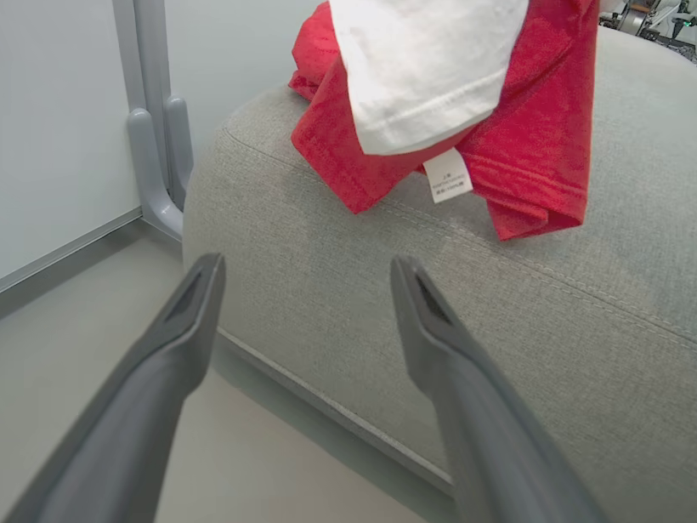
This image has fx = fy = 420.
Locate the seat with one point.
(601, 309)
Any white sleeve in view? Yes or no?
yes
